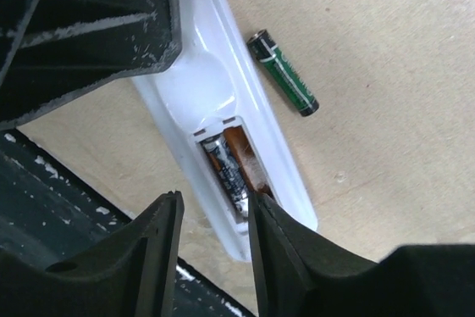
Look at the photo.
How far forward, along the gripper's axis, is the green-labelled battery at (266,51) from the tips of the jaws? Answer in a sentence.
In the pointing direction, the distance still to close between the jaws and the green-labelled battery at (266,51) is 45 mm.
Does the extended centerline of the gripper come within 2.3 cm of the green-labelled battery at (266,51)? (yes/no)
no
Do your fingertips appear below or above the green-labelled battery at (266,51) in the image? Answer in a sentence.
In the image, the fingertips are below the green-labelled battery at (266,51).
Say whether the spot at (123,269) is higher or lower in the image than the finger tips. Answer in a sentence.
In the image, the spot at (123,269) appears lower than the finger tips.
